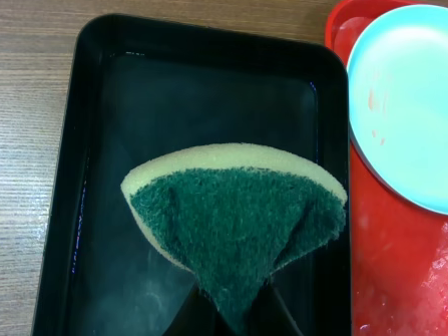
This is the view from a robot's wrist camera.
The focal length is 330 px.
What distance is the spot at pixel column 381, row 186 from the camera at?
0.264 metres
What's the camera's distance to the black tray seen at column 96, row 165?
0.232 metres
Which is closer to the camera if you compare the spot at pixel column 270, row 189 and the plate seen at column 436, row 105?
the spot at pixel column 270, row 189
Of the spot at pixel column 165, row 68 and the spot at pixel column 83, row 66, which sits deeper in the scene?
the spot at pixel column 165, row 68
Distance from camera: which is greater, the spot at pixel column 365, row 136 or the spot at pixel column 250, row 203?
the spot at pixel column 365, row 136
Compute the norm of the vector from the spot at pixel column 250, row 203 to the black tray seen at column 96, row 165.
0.185 metres
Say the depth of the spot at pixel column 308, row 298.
0.238 metres
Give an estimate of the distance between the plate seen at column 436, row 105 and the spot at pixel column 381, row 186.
0.097 metres
